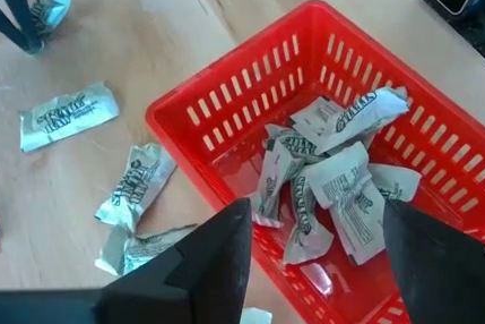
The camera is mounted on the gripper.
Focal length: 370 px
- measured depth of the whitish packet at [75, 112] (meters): 0.23
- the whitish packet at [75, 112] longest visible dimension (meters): 0.06
